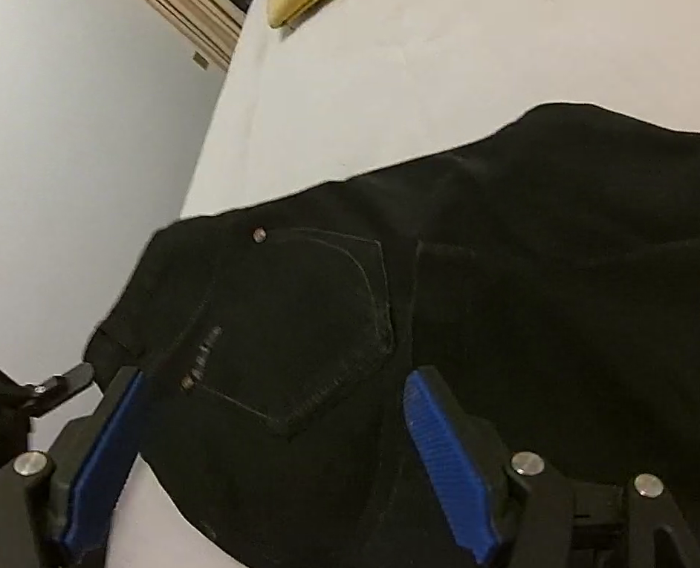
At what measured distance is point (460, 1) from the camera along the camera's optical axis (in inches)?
15.80

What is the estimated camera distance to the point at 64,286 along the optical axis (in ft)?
3.600

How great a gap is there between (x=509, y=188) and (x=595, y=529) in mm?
199

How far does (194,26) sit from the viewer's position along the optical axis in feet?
6.673

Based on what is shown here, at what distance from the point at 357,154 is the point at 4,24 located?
1608mm

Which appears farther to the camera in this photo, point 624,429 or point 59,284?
point 59,284

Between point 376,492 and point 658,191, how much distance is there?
0.199 meters

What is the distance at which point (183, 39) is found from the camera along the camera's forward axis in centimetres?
204.4

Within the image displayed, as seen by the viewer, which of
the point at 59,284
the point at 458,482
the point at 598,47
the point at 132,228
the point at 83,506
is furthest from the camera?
the point at 132,228

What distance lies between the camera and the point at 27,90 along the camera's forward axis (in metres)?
1.130

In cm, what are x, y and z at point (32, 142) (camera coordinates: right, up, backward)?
(-96.9, 43.5, -111.1)

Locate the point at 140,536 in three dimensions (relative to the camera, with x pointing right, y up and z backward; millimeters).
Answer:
(-150, -198, -285)

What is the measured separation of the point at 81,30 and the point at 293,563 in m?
1.982

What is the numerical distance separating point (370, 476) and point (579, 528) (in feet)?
0.487

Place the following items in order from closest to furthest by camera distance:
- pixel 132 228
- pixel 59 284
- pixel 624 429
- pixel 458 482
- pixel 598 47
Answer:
pixel 458 482
pixel 624 429
pixel 598 47
pixel 59 284
pixel 132 228

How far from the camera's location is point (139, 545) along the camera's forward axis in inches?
11.04

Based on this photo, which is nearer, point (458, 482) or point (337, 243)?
point (458, 482)

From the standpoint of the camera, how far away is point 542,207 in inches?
8.78

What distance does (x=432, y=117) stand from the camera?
0.337 m

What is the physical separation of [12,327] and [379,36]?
3.533 feet

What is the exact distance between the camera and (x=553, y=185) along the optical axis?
22.3 centimetres

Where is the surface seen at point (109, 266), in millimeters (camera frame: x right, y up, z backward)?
(-734, 48, -1265)

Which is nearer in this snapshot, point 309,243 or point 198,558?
point 198,558
